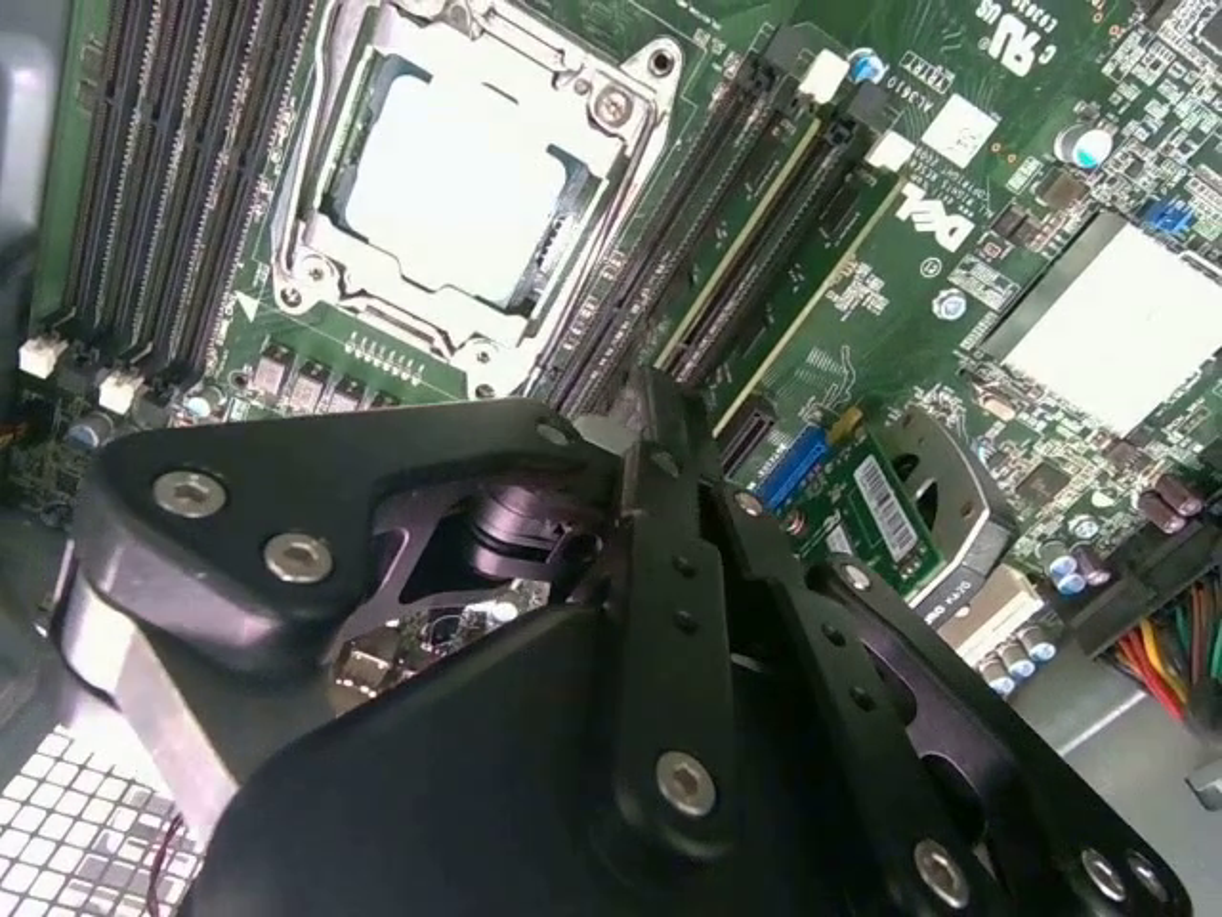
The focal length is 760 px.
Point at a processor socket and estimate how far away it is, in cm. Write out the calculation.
Pixel: (478, 151)
Endpoints: (296, 149), (614, 229)
Span in pixels = sqrt((614 - 296)**2 + (229 - 149)**2) = 328 px
Physical span ~ 7.7 cm
Distance = focal length * physical span / span in pixels = 760 * 7.7 / 328 = 17.8 cm
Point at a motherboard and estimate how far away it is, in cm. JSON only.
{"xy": [913, 230], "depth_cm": 18.4}
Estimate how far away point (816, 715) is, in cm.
8.3
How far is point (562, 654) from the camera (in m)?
0.082
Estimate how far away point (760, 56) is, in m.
0.151
